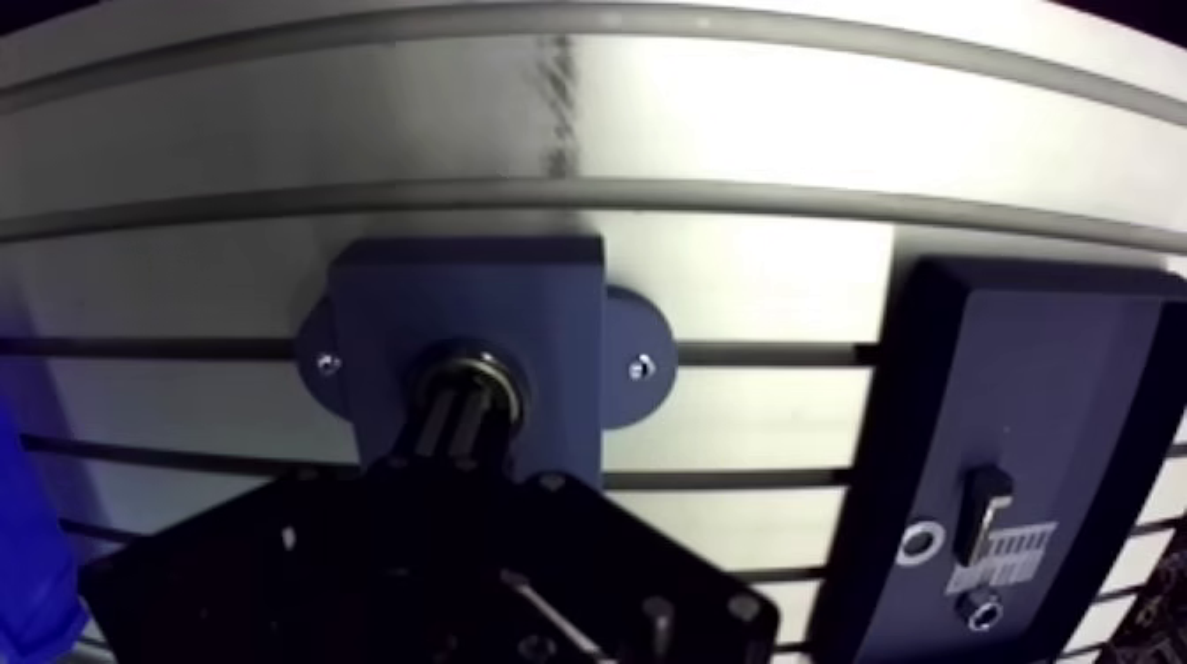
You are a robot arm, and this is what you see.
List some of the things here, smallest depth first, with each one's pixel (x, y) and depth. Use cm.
- blue plastic object: [539, 301]; 17.6 cm
- blue plastic object: [43, 617]; 22.9 cm
- metal washer: [937, 530]; 23.2 cm

